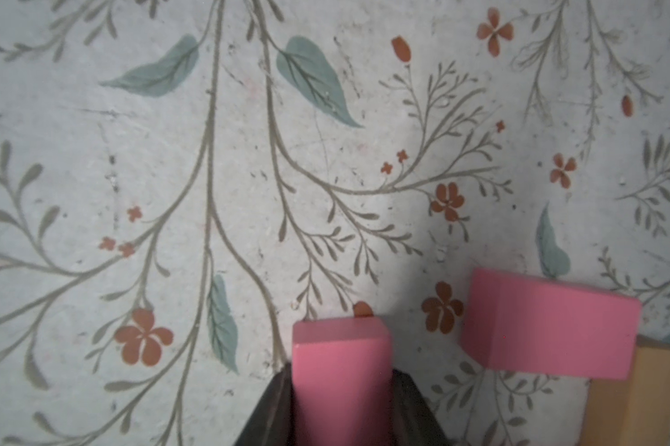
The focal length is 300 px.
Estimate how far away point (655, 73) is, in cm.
12.3
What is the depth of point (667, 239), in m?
0.130
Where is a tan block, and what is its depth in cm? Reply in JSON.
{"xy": [629, 406], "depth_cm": 11.2}
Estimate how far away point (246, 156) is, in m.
0.091
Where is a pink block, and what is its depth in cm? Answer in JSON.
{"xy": [542, 326], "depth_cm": 10.0}
